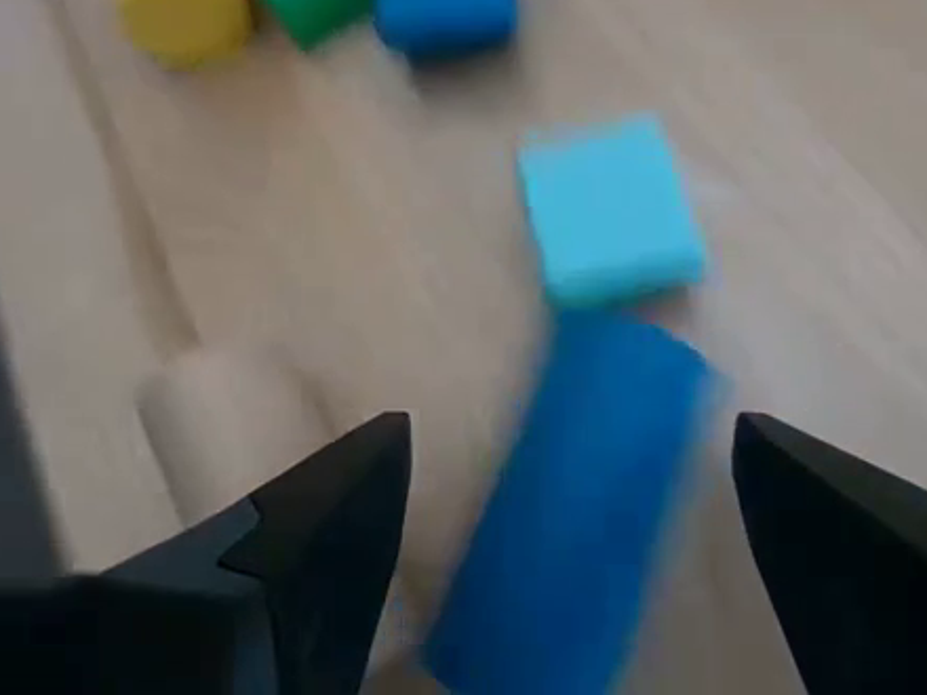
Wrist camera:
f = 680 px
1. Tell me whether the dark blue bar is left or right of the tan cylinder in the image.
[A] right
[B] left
A
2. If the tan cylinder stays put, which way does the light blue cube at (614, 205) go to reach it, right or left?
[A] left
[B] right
A
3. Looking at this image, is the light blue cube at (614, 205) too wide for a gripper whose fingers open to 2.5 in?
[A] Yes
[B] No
B
